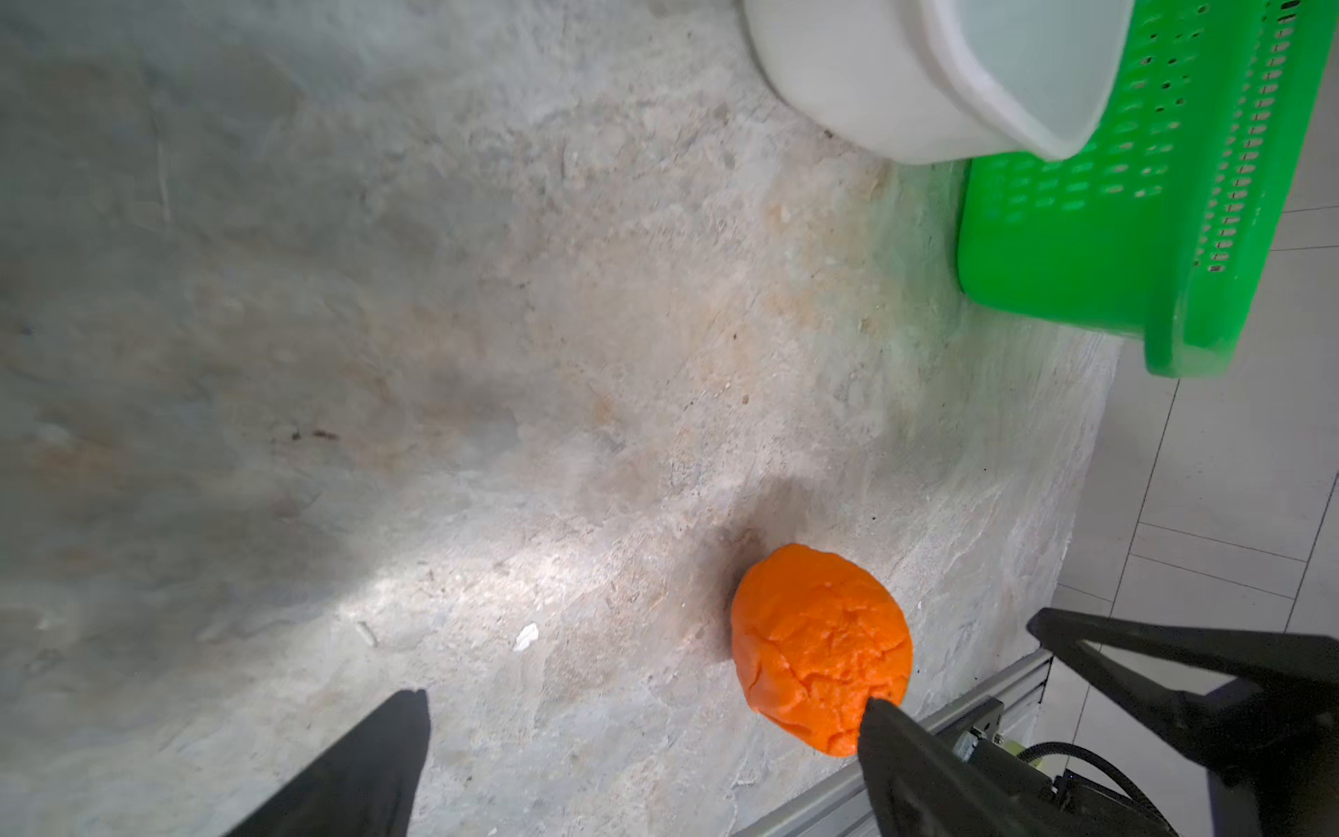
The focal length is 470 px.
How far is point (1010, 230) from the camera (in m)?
0.233
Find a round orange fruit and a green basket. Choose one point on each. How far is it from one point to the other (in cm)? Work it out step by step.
Round orange fruit: at (820, 637), depth ≈ 16.9 cm
Green basket: at (1123, 239), depth ≈ 19.4 cm
Difference across the image ≈ 19.8 cm
Depth difference = 19.4 - 16.9 = 2.5 cm
Straight-line distance = √(difference across the image² + depth difference²) = √(19.8² + 2.5²) = 20.0 cm
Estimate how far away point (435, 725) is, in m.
0.136
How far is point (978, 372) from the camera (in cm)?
31.6
